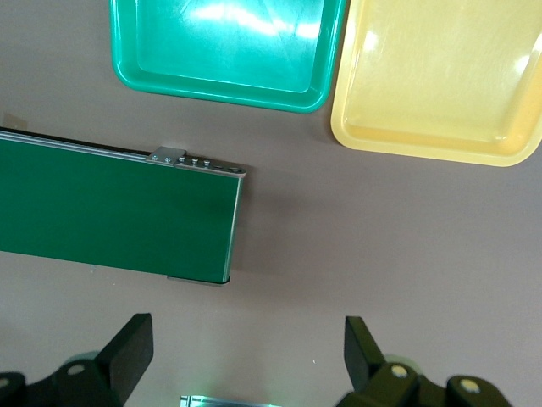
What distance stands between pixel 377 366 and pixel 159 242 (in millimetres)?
349

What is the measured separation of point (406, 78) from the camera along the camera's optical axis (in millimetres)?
397

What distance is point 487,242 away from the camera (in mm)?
492

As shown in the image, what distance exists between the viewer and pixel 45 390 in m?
0.101

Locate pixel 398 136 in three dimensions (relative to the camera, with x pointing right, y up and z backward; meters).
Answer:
(0.160, 0.088, -0.418)

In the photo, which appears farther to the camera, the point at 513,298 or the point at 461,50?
the point at 513,298

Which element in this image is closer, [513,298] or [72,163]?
[72,163]

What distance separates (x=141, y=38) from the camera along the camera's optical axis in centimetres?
38.2

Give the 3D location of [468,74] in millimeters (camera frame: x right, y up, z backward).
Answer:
(238, 159, -395)

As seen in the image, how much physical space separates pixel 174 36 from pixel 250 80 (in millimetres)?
101

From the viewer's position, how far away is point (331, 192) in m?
0.460

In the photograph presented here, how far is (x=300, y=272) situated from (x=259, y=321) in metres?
0.119

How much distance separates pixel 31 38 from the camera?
384 mm

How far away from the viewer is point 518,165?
44.4 centimetres

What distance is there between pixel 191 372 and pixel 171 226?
1.126 ft

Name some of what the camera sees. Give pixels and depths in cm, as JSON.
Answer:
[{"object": "green tray", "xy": [224, 51], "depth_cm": 38.7}, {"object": "long dark green conveyor belt", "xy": [110, 212], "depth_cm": 39.6}]

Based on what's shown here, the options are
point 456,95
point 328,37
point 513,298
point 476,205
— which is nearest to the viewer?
point 328,37

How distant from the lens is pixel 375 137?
41.1cm
